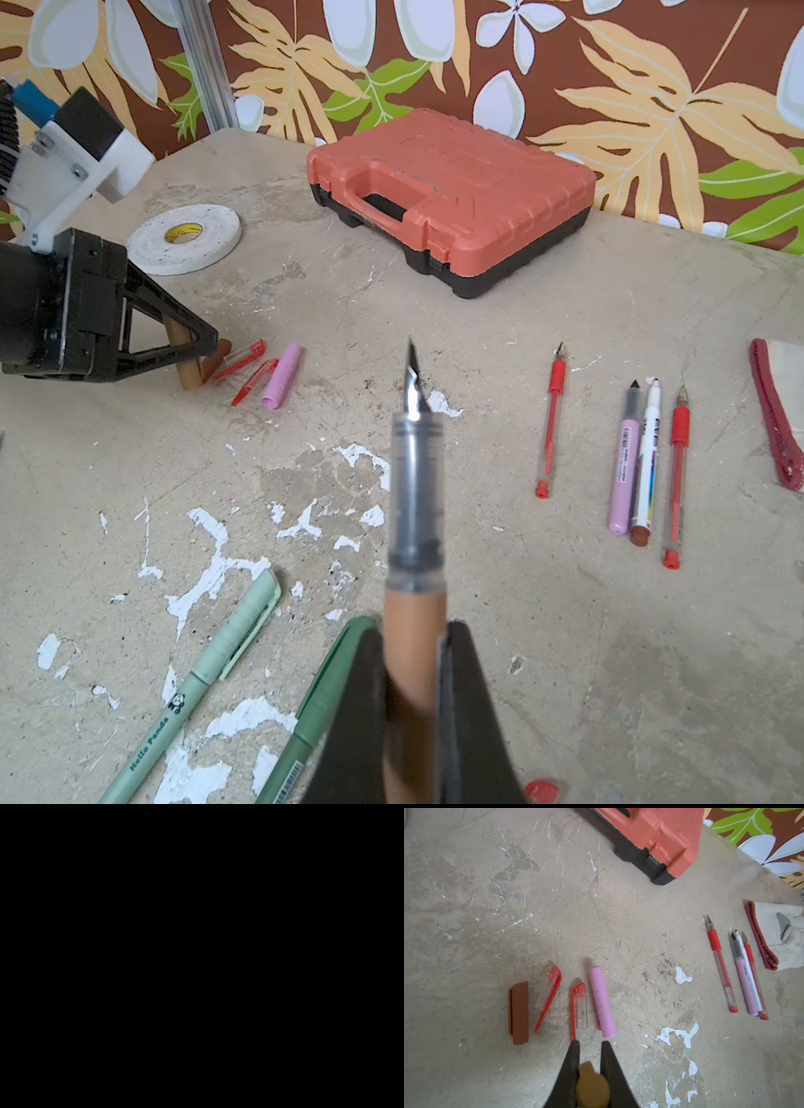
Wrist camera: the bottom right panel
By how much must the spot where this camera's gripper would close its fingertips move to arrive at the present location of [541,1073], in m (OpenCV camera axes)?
(-0.039, 0.033, 0.031)

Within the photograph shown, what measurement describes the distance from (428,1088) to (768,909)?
1.833 ft

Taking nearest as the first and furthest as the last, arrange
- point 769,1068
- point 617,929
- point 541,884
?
point 541,884, point 617,929, point 769,1068

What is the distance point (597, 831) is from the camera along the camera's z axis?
0.215 m

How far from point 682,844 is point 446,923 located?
23.7 centimetres

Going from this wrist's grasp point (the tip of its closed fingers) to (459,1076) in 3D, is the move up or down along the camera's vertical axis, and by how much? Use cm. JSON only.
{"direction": "down", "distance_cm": 2.3}

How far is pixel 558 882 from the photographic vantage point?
17.1cm

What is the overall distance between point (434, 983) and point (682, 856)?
255 mm

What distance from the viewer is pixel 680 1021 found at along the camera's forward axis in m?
0.205

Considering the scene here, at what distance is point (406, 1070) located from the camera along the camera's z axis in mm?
92

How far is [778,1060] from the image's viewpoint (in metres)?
0.280

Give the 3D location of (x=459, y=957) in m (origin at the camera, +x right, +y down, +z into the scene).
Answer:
(-0.108, 0.000, 0.117)

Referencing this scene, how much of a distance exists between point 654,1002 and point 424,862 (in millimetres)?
239

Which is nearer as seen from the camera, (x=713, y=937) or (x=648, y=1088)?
(x=648, y=1088)

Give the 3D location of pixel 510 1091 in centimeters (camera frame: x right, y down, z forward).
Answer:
(-6.6, 8.8, 11.4)

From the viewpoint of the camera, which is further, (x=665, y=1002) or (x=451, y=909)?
(x=665, y=1002)

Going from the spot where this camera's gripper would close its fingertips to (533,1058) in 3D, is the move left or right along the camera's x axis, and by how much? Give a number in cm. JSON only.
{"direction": "left", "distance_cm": 4.5}

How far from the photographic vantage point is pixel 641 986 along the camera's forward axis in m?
0.190

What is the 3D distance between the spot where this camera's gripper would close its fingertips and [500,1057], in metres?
0.071

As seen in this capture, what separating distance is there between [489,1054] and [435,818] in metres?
0.186

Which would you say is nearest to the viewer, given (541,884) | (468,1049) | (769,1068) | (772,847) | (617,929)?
(468,1049)

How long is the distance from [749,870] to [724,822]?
4.72 inches

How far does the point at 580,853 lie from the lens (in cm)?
19.4

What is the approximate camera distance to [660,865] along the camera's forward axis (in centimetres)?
21.6

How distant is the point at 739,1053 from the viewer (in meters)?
0.242

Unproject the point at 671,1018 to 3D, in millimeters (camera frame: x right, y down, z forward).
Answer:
(76, 64, 200)
